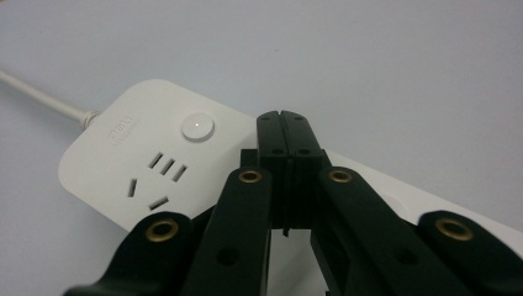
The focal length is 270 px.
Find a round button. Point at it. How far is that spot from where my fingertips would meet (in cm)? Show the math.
Where the fingertips would meet: pixel (273, 136), depth: about 10.8 cm
Round button: pixel (199, 123), depth: about 12.2 cm
Ahead = object depth - fingertip depth = 12.2 - 10.8 = 1.4 cm
Right of the fingertips: about -3.3 cm
Down from the fingertips: about -0.6 cm
Total distance = sqrt(ahead^2 + right^2 + down^2) = sqrt(1.4^2 + (-3.3)^2 + (-0.6)^2) = 3.6 cm
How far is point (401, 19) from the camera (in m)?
0.207
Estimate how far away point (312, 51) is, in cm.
19.1
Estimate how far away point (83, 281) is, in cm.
12.0
